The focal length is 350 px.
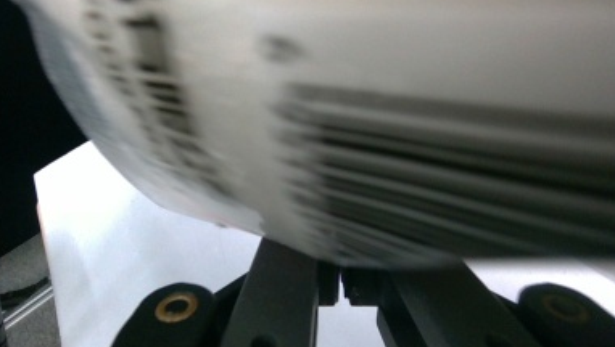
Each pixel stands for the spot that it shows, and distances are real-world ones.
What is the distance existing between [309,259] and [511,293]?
0.15 metres

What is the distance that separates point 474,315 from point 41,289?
1391 millimetres

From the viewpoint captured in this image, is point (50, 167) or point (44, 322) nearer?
point (50, 167)

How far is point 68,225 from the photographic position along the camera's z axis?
27.7cm

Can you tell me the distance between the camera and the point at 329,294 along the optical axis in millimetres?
83

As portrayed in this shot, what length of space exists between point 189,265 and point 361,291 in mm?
169

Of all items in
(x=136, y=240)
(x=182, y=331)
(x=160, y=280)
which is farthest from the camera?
(x=136, y=240)

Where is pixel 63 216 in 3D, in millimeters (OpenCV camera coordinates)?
(-201, 35, 286)

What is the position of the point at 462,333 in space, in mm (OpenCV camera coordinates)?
(23, 24, 53)

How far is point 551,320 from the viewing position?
0.06 metres

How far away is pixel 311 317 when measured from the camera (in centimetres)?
5.5

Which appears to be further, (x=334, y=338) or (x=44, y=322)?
(x=44, y=322)

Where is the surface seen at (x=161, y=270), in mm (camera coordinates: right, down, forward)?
(-95, 63, 227)

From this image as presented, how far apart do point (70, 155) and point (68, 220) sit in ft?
0.31

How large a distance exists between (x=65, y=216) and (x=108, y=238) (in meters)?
0.06

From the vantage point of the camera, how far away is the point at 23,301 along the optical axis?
107.5cm

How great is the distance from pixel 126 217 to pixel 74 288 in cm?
5.7

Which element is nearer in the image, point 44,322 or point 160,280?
point 160,280

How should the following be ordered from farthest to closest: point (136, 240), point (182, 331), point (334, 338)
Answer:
1. point (136, 240)
2. point (334, 338)
3. point (182, 331)

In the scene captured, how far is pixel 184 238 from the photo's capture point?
23.9 centimetres

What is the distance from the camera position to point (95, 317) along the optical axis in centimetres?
21.7

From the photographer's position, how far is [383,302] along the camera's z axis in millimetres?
77

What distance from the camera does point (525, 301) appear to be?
0.192 feet
